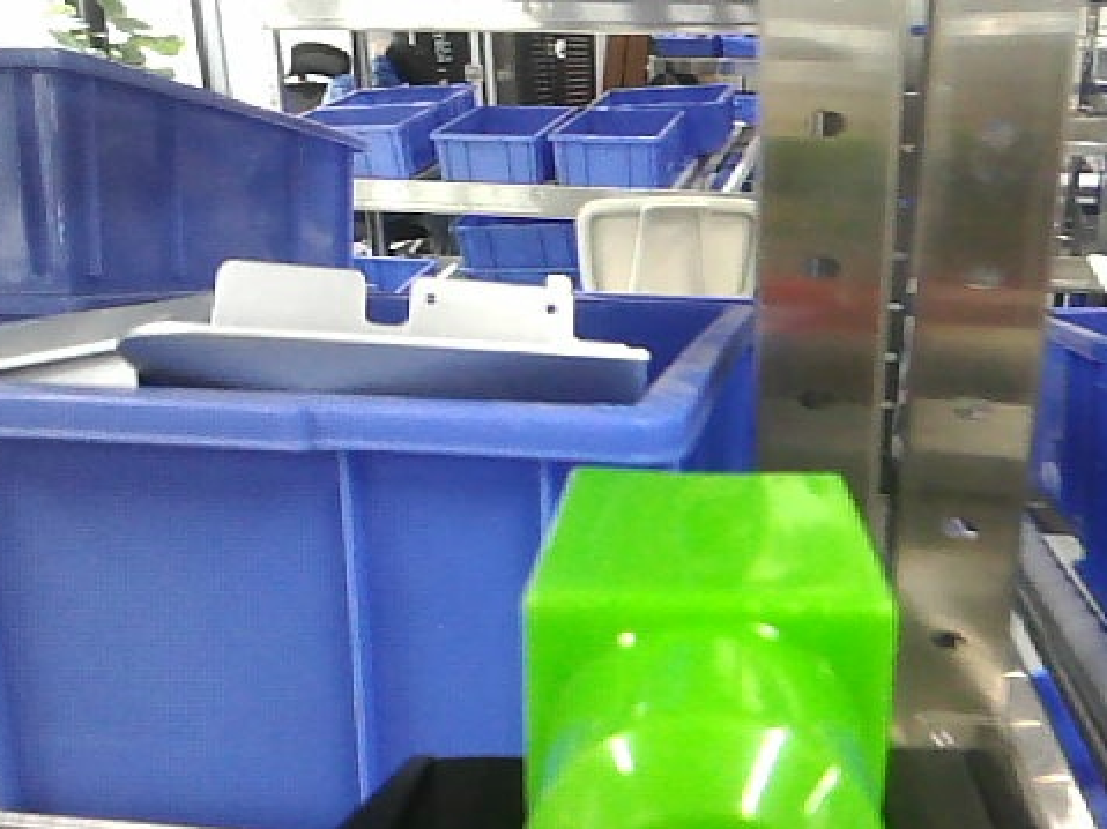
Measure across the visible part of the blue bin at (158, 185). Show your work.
Real span: about 15.3 cm
Edge pixels: (158, 77), (158, 296)
Span in pixels = 296 - 77 = 219 px
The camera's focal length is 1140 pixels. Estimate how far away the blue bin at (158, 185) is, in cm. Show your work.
Distance from the camera = focal length * real span / span in pixels = 1140 * 15.3 / 219 = 79.6 cm
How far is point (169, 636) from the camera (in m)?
0.368
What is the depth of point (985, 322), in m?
0.412
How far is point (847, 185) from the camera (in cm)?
39.2
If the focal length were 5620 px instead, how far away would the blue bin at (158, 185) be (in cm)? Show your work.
Distance from the camera = focal length * real span / span in pixels = 5620 * 15.3 / 219 = 392.6 cm
